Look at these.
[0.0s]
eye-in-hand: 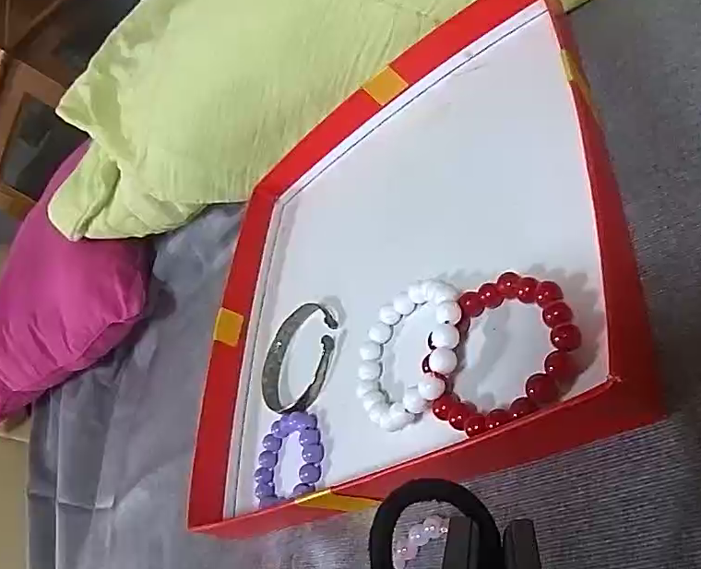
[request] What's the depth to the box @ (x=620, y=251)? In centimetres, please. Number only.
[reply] 15.7
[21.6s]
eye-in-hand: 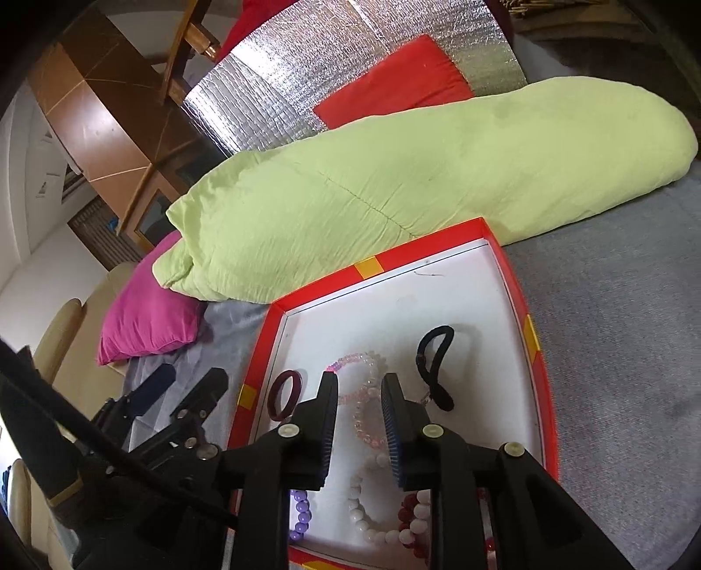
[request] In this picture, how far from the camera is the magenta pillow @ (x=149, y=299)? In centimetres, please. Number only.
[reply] 46.0
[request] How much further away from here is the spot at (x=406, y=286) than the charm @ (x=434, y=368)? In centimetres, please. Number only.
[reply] 8.9
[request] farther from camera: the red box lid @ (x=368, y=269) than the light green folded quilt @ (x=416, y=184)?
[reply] yes
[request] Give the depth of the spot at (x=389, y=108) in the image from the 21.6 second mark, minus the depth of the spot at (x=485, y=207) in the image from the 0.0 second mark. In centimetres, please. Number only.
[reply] 30.8
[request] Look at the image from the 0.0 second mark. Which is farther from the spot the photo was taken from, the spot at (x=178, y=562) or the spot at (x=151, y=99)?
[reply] spot at (x=151, y=99)
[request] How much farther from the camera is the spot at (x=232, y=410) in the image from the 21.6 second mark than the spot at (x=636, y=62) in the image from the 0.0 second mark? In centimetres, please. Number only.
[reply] 7.8
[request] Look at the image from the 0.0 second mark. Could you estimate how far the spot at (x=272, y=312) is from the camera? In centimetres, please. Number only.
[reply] 37.8
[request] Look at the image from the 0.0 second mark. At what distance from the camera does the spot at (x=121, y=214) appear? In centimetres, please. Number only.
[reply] 55.0
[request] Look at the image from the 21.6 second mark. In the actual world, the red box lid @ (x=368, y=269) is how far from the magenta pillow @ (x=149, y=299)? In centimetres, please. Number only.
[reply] 49.7
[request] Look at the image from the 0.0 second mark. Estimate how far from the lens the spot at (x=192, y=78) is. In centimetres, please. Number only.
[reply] 41.4
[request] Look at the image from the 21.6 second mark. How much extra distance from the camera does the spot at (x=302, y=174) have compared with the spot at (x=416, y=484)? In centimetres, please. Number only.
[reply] 18.9
